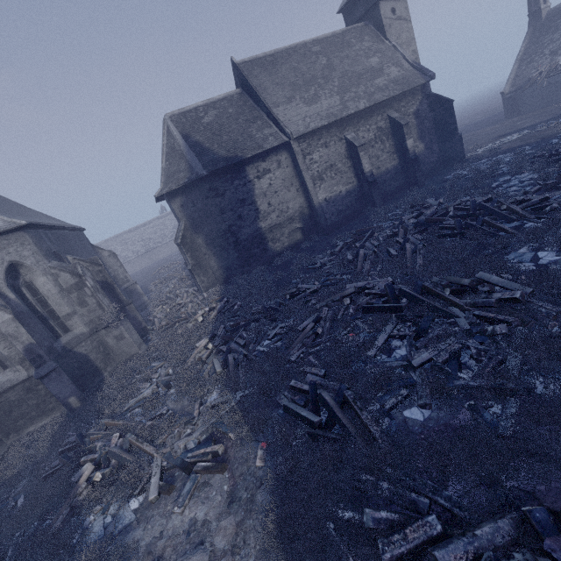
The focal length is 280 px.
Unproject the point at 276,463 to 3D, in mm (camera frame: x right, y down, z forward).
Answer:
(-75, 3492, 5359)

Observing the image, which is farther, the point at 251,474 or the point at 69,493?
the point at 69,493

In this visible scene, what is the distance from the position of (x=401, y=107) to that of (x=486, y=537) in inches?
995

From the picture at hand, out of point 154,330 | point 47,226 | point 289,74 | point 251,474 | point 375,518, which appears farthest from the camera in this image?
point 289,74

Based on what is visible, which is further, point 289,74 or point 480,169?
point 289,74

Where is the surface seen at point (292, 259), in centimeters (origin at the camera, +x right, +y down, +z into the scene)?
(80, -145, 1900)

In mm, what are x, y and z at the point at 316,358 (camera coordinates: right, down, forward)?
(992, 2168, 7840)

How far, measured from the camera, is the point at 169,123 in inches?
732

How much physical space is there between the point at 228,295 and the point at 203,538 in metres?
12.1

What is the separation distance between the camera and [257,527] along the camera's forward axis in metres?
4.80

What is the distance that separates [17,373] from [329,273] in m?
13.4

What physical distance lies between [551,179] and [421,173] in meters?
10.1

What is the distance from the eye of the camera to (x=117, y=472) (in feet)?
24.0

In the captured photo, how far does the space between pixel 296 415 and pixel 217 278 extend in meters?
15.3

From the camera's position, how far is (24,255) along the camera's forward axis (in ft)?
38.2

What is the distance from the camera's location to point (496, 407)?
4719 mm

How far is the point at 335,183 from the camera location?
66.2ft

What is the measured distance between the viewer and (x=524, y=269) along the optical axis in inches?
298

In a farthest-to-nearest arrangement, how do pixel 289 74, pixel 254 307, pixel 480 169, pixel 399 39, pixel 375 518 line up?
pixel 399 39, pixel 289 74, pixel 480 169, pixel 254 307, pixel 375 518

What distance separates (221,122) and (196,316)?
13203 millimetres

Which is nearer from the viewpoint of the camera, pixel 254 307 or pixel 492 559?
pixel 492 559

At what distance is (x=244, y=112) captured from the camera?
63.7 ft

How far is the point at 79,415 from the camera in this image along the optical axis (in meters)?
10.6
